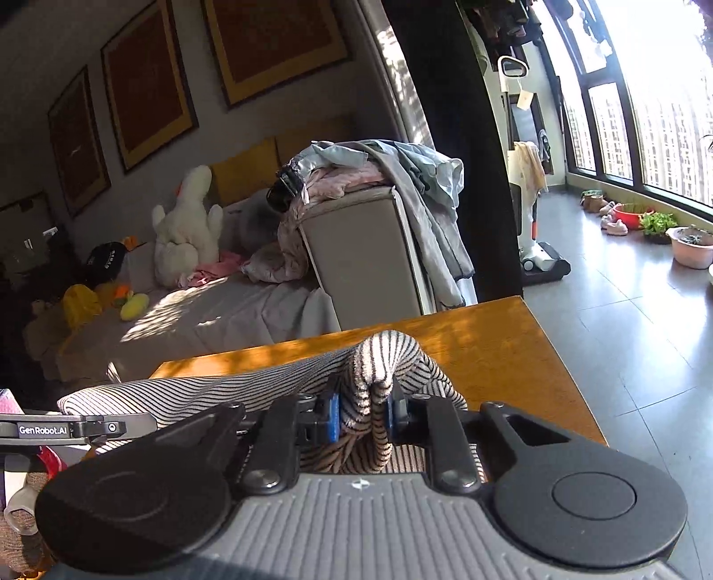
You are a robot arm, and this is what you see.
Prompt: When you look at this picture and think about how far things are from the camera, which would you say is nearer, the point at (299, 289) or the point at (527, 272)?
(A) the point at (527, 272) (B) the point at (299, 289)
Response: B

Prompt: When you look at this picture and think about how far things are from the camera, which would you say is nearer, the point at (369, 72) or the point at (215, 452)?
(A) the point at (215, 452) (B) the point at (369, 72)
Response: A

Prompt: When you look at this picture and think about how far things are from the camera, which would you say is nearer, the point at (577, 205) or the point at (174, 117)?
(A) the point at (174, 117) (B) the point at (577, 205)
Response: A

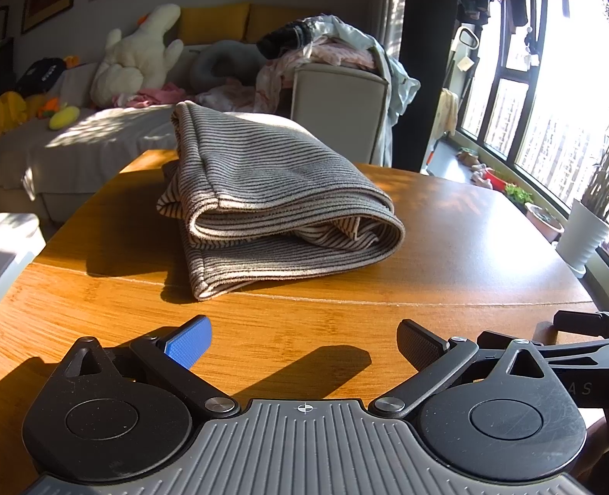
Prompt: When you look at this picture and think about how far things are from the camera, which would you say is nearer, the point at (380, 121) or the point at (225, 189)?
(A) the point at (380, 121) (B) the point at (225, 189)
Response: B

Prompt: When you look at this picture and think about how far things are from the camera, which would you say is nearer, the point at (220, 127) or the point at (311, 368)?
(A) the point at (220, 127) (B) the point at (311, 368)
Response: B

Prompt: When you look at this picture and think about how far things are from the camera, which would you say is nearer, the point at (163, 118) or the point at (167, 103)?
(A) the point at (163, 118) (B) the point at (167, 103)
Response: A

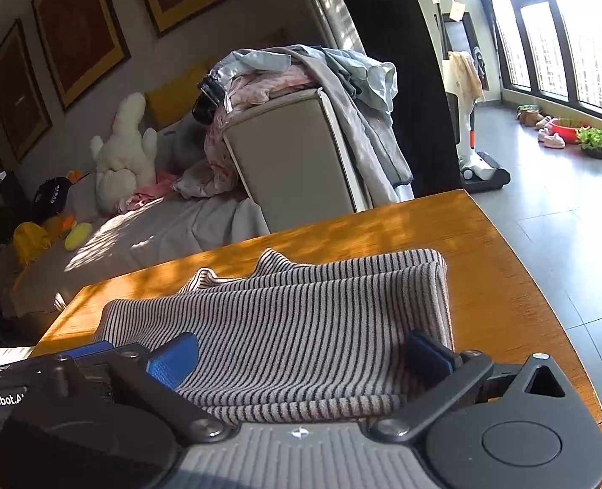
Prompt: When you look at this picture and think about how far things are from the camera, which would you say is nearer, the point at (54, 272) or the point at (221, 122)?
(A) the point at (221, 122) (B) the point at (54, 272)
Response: A

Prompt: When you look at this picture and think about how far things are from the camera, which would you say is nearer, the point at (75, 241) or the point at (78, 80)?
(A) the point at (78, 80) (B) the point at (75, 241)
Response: B

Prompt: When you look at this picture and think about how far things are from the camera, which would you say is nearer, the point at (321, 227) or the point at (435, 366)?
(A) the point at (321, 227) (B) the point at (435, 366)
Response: B

